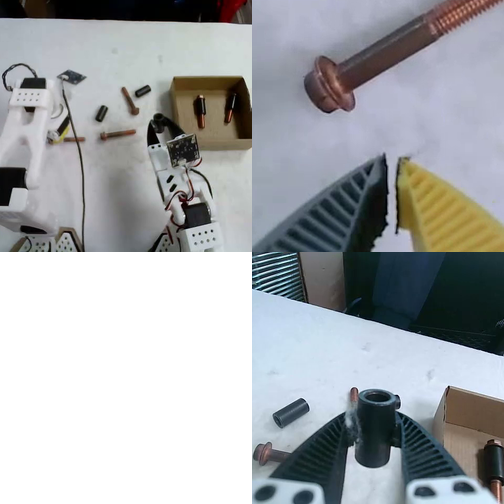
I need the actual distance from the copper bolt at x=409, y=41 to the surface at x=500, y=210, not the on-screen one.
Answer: 9.2 centimeters
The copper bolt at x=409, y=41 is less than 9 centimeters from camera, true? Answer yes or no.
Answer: no
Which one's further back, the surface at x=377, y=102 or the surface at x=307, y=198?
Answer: the surface at x=307, y=198
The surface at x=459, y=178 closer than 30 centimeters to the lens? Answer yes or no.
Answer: yes
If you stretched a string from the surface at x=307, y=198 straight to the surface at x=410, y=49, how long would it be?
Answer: 8.4 centimeters
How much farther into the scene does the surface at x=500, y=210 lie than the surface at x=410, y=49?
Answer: 4.8 centimeters
